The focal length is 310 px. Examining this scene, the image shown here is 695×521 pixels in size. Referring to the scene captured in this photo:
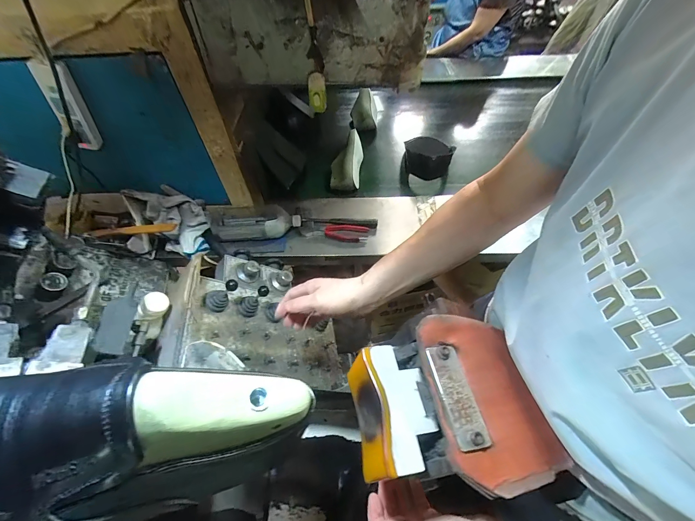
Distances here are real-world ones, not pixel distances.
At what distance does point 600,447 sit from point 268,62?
0.696m

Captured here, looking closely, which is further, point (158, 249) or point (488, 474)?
point (158, 249)

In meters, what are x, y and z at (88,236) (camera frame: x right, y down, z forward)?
(-0.606, -0.055, 0.724)

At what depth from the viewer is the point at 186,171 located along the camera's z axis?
0.780 m

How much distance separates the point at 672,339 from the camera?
6.84 inches

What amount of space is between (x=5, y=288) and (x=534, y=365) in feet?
1.717

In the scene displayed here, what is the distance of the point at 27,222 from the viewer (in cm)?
32.7

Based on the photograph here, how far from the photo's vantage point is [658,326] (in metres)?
0.179

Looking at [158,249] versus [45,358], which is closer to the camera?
[45,358]

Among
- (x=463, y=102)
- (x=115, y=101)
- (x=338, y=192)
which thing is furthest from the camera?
(x=463, y=102)

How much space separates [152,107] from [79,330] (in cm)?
53.6

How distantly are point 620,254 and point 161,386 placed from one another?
0.968 feet

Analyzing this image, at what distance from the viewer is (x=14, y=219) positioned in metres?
0.315

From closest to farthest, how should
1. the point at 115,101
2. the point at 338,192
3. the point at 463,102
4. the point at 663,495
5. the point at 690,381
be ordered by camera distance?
1. the point at 690,381
2. the point at 663,495
3. the point at 115,101
4. the point at 338,192
5. the point at 463,102

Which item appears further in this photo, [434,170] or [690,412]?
[434,170]

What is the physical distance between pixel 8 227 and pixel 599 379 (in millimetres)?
539

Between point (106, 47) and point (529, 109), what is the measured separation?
5.121 ft

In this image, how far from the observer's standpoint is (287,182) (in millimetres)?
1086

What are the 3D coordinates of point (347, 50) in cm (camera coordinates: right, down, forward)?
(0.0, -38.6, 56.9)

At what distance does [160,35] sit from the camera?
0.528 meters

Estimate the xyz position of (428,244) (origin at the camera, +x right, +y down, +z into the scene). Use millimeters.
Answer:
(110, -22, 423)

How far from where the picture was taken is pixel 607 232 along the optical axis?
0.698 ft

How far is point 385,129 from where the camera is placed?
1305 millimetres
